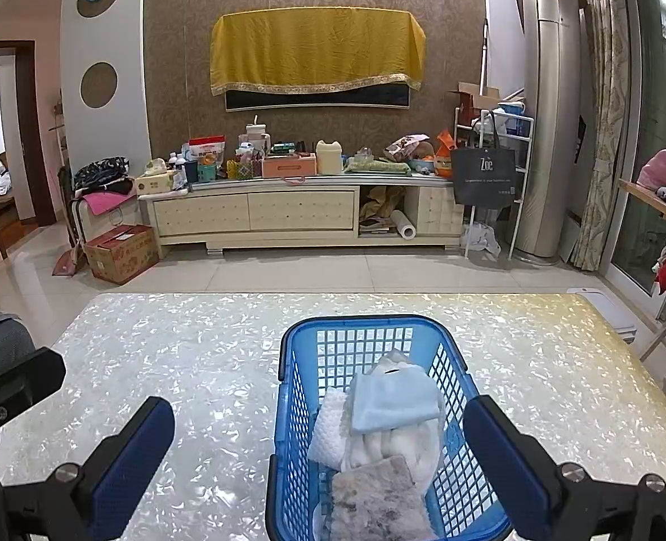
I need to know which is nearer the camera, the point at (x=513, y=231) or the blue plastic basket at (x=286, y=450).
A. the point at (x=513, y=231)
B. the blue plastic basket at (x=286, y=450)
B
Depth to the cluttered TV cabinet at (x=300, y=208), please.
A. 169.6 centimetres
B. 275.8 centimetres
A
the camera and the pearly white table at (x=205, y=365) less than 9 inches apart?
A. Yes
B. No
B
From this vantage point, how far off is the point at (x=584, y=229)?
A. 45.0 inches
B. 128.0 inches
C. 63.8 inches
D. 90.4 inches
C
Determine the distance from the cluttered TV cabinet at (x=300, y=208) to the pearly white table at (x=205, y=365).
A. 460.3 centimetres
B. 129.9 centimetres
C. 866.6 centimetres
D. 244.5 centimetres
B
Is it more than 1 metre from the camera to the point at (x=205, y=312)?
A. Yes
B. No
B
